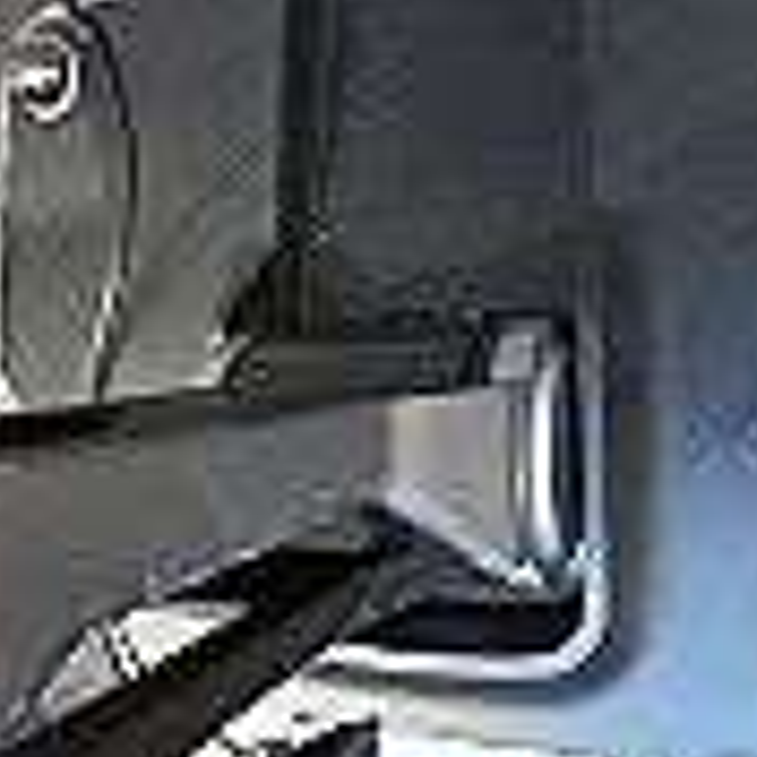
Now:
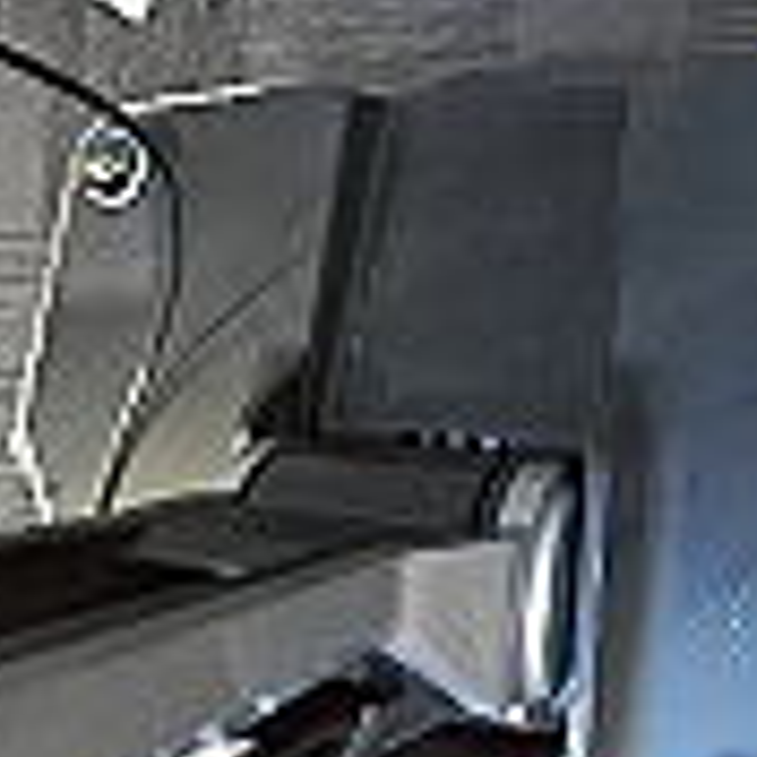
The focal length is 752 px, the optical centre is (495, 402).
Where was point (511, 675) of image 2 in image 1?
[520, 534]
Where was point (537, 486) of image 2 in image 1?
[528, 339]
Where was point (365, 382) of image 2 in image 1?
[338, 271]
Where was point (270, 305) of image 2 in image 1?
[232, 203]
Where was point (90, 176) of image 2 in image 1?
[25, 89]
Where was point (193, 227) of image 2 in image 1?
[139, 130]
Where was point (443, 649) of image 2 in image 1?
[446, 501]
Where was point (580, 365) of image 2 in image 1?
[562, 225]
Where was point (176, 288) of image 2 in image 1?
[133, 197]
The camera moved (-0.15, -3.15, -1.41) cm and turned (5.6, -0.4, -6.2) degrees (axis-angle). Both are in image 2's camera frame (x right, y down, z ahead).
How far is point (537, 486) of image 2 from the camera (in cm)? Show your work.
In image 1: (528, 339)
Lens distortion: small
Without the rotation = (528, 339) rotated by (-5.6, 0.4, 6.2) degrees = (536, 417)
Parallax in y = 417 - 486 = -69 px
Pixels from centre = 417 - 402 = 15 px
Depth = (focal length · move down - pixels from centre · move ahead) / parallax = (752 · (-3.15) - 15 · (-1.41)) / (-69) = (-2368.8 - (-21.15)) / (-69) = -2347.65 / (-69) = 34.0 cm
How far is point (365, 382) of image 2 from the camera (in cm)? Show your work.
In image 1: (338, 271)
Lens distortion: small
Without the rotation = (338, 271) rotated by (-5.6, 0.4, 6.2) degrees = (356, 330)
Parallax in y = 330 - 382 = -52 px
Pixels from centre = 330 - 402 = -72 px
Depth = (focal length · move down - pixels from centre · move ahead) / parallax = (752 · (-3.15) - (-72) · (-1.41)) / (-52) = (-2368.8 - 101.52) / (-52) = -2470.32 / (-52) = 47.5 cm
